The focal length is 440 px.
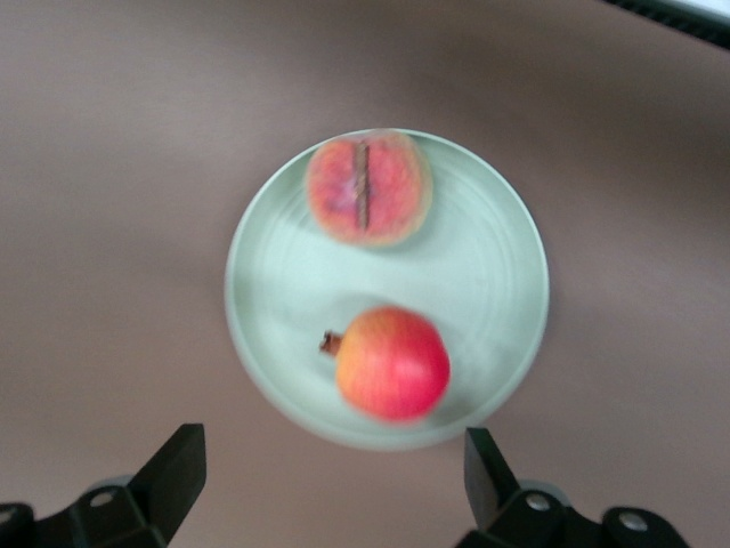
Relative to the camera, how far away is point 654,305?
0.32 metres

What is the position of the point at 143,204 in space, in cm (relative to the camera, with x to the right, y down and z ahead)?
(-17.3, -5.4, 33.7)

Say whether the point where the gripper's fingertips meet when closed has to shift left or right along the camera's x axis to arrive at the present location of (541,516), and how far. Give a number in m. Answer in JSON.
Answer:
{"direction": "right", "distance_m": 0.050}

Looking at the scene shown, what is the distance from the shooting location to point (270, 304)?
332 millimetres

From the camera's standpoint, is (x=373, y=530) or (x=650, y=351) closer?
(x=650, y=351)

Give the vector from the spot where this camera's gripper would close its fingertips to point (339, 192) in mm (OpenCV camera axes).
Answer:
(-6, -108, 91)

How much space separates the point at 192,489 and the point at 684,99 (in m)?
0.37

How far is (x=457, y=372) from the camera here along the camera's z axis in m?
0.33

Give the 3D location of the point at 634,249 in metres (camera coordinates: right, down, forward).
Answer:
(0.193, -0.019, 0.316)

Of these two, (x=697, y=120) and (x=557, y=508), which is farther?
(x=697, y=120)

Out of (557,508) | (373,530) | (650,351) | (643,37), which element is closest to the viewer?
(557,508)

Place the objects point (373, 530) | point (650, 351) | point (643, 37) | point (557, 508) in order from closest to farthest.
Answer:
point (557, 508) < point (643, 37) < point (650, 351) < point (373, 530)

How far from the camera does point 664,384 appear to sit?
1.070 feet

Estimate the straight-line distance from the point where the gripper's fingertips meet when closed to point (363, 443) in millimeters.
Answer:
196

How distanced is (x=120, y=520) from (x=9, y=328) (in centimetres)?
35.2

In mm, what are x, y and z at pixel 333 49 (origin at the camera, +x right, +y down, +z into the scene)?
(-24, -161, 313)

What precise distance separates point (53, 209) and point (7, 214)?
3.8cm

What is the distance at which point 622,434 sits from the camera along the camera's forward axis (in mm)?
333

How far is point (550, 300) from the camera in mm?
325

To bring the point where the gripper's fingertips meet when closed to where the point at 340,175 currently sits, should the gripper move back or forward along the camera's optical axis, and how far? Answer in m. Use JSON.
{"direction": "forward", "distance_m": 0.090}

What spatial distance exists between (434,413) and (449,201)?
159 mm

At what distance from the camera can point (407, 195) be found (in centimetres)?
25.5

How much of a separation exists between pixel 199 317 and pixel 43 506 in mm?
222

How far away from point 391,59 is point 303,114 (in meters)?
0.07

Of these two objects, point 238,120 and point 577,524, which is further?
point 238,120

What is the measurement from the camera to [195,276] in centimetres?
34.2

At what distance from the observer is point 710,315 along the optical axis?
31.8cm
